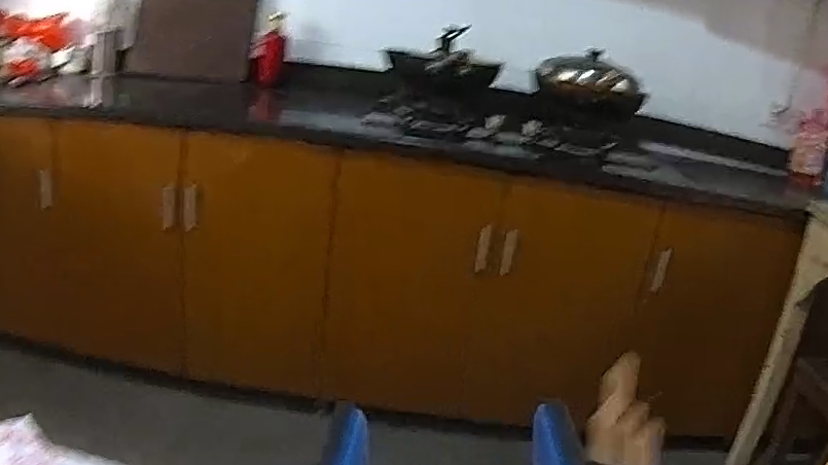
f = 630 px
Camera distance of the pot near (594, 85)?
152 cm
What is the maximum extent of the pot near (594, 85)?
29 cm
